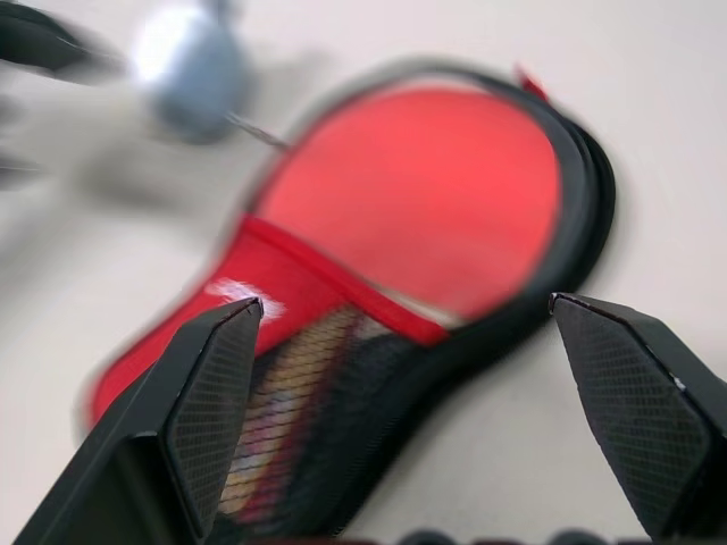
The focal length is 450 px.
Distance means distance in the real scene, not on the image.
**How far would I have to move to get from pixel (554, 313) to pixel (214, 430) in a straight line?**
78 mm.

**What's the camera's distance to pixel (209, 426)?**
72 mm.

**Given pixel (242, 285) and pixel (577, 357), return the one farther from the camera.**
Pixel (242, 285).

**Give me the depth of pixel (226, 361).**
80 mm.

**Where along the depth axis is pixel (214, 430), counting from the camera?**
74 mm.

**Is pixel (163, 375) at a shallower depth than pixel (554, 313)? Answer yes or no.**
Yes.

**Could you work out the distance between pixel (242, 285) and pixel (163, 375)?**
118 mm.

